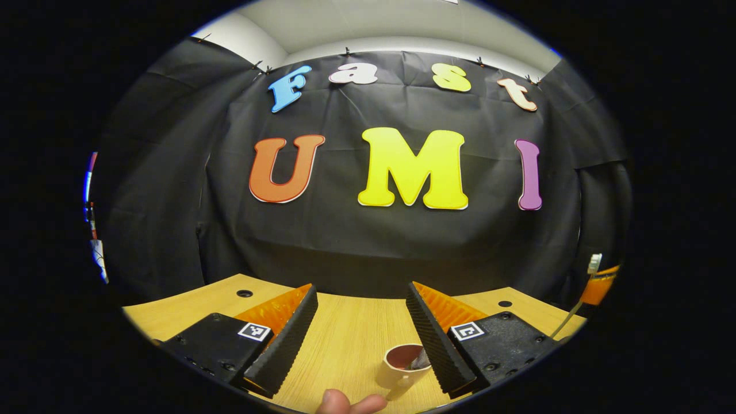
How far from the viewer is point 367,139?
566 millimetres

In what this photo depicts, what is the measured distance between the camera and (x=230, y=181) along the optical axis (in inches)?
21.50

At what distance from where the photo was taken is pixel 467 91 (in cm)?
55.1

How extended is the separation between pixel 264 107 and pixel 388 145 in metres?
0.62

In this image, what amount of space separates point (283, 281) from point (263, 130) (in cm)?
66.7

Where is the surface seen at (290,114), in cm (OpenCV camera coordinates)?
(-31.2, -45.0, 61.4)

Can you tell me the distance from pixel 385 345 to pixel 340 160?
0.58 meters

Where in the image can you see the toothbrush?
[593, 264]

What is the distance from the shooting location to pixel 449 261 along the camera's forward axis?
1.649 ft

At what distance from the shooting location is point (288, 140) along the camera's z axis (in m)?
0.60

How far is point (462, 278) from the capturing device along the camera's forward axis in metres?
0.50

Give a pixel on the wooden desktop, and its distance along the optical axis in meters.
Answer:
(345, 339), 0.283 meters

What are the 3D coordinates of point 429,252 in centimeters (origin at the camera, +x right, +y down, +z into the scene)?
(18.7, 13.9, 50.3)

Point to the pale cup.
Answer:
(405, 362)

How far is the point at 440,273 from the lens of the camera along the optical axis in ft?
1.65

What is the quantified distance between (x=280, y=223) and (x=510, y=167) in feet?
2.70

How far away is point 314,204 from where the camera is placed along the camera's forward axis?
548 millimetres
